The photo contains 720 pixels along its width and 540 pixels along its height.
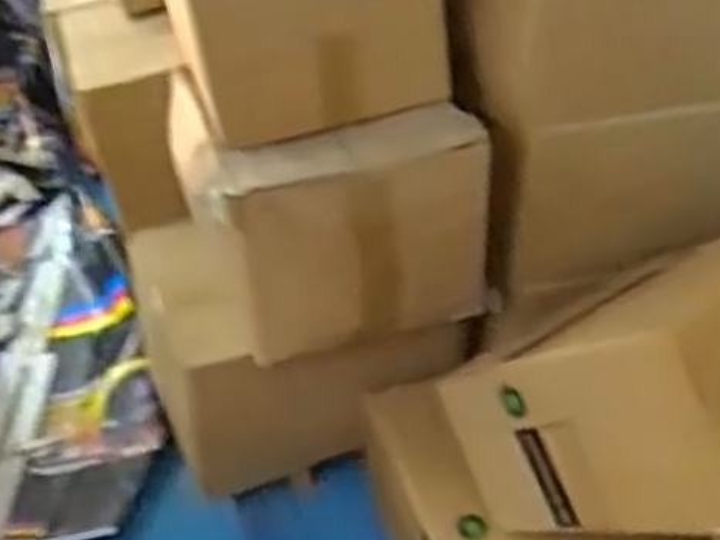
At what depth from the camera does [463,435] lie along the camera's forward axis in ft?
4.595

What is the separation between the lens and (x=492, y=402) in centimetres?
136.4

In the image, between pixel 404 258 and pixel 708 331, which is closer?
pixel 708 331

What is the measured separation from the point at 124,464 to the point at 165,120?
61.1 cm

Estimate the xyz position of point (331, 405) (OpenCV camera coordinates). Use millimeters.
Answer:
(-47, 222, 1643)

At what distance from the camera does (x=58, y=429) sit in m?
1.920

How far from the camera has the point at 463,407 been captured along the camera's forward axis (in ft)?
4.562

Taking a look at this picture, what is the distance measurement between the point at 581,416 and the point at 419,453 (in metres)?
0.395

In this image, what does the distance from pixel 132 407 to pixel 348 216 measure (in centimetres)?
70.0

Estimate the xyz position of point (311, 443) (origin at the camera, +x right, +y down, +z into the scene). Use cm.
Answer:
(-8.2, 28.9, 167.9)

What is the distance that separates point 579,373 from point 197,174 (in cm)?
59.3

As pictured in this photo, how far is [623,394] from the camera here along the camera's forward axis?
3.984 ft

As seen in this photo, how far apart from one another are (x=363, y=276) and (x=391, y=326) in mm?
103

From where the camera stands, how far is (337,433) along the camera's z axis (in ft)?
5.549

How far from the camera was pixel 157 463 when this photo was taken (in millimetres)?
1755

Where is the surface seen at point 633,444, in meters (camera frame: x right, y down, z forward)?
(0.335, 0.213, 1.228)

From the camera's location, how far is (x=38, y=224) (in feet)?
7.798

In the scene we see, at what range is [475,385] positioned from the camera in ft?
4.502

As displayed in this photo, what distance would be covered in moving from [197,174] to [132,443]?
0.636 m
